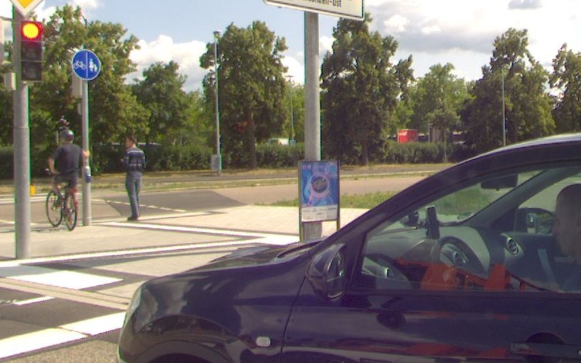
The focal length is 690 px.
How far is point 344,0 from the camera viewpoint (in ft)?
34.7

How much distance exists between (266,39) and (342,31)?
8.57m

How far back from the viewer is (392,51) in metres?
52.4

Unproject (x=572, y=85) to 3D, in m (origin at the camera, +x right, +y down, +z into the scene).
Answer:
(29.20, -9.57, 68.26)

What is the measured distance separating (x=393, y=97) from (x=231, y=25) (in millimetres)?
12892

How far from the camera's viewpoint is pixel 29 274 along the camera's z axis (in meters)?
9.07

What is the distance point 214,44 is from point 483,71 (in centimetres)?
3102

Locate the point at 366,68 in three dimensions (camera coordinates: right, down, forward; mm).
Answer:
(5645, -7968, 50296)

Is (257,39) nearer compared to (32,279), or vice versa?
(32,279)

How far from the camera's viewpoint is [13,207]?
1962cm

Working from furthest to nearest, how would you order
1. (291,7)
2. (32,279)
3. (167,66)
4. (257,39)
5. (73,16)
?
(167,66), (257,39), (73,16), (291,7), (32,279)

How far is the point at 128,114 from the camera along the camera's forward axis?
140ft

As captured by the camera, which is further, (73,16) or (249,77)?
(249,77)

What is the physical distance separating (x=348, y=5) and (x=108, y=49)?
3458 cm

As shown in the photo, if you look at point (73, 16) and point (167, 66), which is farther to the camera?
point (167, 66)

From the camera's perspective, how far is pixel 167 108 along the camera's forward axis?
4910 centimetres

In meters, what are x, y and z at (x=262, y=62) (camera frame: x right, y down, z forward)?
(-1.70, -7.66, 46.90)

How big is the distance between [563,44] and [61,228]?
221 ft

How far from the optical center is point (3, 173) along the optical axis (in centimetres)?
4481

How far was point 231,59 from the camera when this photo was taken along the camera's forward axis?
47.5 meters

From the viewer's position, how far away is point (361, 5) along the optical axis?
10805 mm

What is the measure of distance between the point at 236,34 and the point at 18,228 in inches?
1312

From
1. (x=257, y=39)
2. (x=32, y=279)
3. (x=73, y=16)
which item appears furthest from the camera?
(x=257, y=39)
